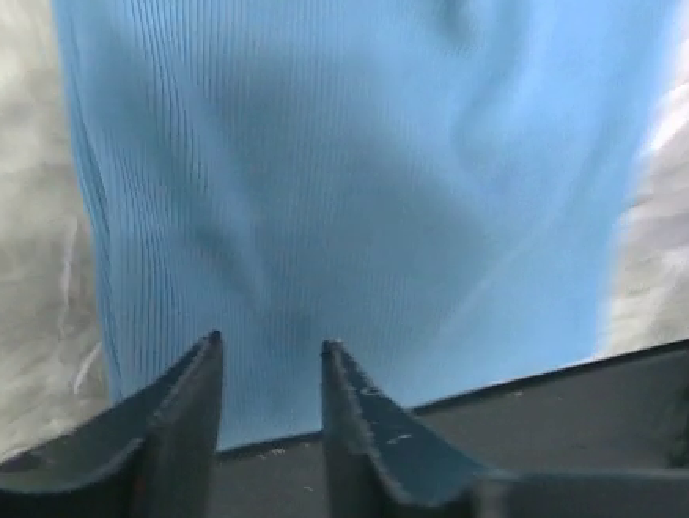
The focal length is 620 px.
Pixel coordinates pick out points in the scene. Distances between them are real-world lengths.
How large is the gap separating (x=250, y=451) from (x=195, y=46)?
0.411 feet

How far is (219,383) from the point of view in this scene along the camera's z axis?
0.147 metres

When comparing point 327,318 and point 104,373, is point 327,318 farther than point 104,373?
Yes

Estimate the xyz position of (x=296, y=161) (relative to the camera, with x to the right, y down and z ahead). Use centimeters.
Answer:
(-1.4, -2.7, 17.3)

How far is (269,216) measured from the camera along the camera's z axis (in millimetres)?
174

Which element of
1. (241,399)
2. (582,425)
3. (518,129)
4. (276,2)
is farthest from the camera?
(582,425)

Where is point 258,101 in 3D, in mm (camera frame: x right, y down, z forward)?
(-23, -42, 163)

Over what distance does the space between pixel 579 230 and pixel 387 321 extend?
3.46 inches

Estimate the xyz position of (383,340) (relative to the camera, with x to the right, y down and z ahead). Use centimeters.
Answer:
(1.3, 2.8, 21.1)

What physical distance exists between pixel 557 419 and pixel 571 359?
0.028m

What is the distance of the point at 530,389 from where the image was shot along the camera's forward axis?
259mm

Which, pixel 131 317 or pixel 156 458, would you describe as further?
pixel 131 317

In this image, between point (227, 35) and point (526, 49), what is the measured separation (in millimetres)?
100

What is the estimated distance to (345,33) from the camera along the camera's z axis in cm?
16.9

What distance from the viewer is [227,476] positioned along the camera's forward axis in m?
0.197

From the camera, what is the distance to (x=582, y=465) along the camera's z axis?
0.295m

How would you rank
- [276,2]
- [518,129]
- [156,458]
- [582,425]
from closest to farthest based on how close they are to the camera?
[156,458], [276,2], [518,129], [582,425]

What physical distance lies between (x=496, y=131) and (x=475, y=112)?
0.037 ft

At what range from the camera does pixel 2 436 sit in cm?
15.7

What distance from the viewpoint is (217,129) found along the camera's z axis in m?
0.159

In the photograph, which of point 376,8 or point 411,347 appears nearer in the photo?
point 376,8

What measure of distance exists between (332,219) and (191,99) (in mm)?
55

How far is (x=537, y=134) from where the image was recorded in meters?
0.216
